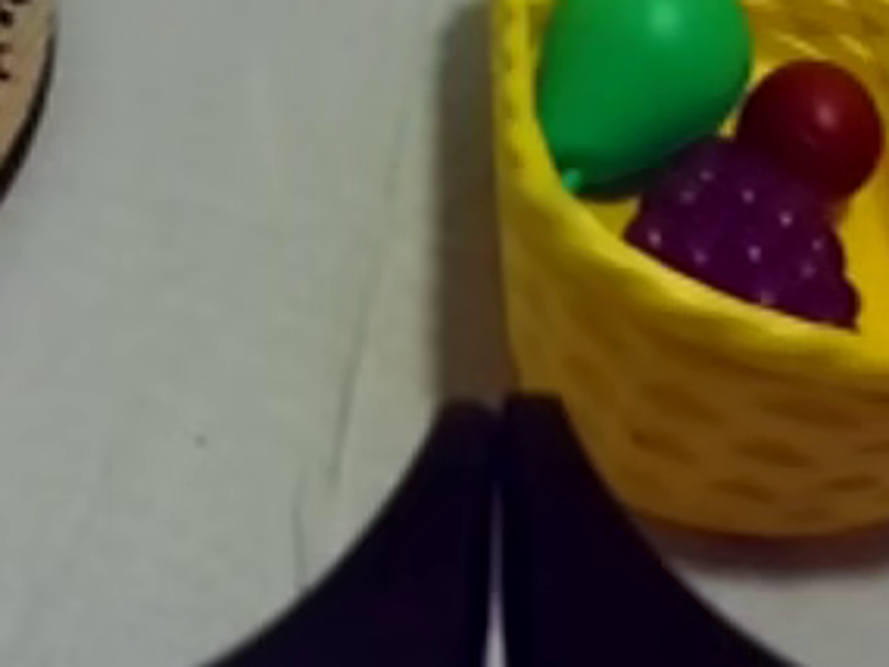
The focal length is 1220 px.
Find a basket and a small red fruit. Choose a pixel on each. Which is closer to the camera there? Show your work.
Basket: at (768, 425), depth ≈ 24.0 cm
Small red fruit: at (812, 119), depth ≈ 36.2 cm
Comparison: 24.0 < 36.2
Closer: basket
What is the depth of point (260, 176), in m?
0.35
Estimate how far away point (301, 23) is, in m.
0.40
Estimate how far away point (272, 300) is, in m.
0.32
